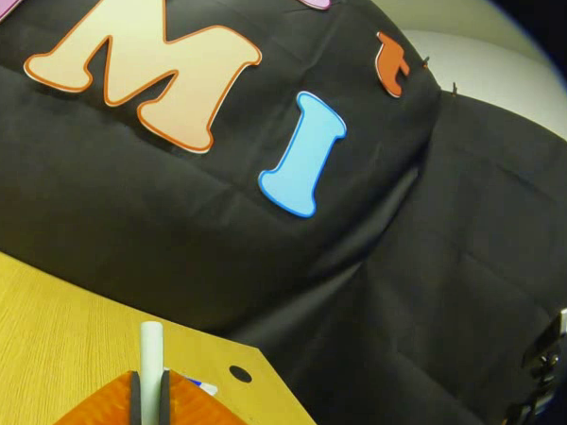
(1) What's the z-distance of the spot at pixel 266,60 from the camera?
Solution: 54.4 centimeters
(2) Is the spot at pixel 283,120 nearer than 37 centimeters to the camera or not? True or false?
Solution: false
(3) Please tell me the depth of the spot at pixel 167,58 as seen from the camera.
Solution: 43.0 centimeters
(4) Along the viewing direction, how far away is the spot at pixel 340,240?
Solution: 82.7 centimeters
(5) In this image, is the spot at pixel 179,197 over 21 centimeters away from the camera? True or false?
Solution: true
